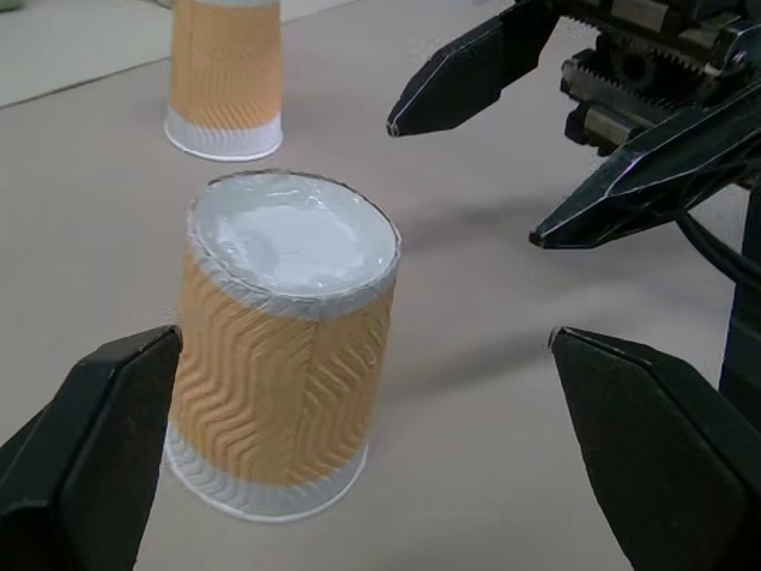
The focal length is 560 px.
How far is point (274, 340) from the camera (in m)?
0.134
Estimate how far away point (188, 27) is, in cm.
27.6
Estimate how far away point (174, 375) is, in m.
0.099
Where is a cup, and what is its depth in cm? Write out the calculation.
Location: (223, 117)
Endpoints: (171, 65), (281, 65)
Apparent size = 281 - 171 = 110 px
Physical size ~ 5.8 cm
Depth = focal length * physical size / apparent size = 560 * 5.8 / 110 = 29.5 cm
